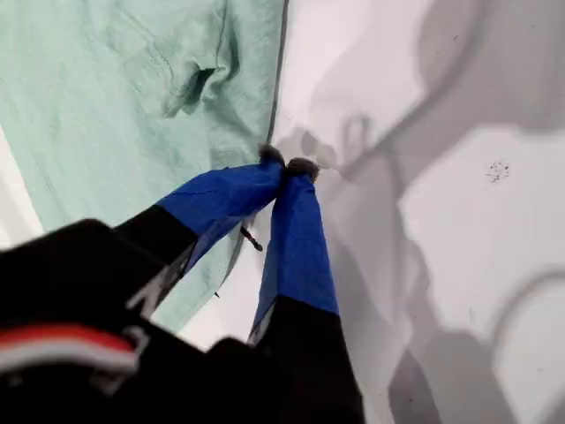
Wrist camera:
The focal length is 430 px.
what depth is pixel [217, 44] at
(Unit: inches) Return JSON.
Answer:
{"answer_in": 8.8}
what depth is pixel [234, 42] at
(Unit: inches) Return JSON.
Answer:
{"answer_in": 8.6}
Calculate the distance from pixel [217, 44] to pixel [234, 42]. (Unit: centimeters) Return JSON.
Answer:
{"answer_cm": 1.0}
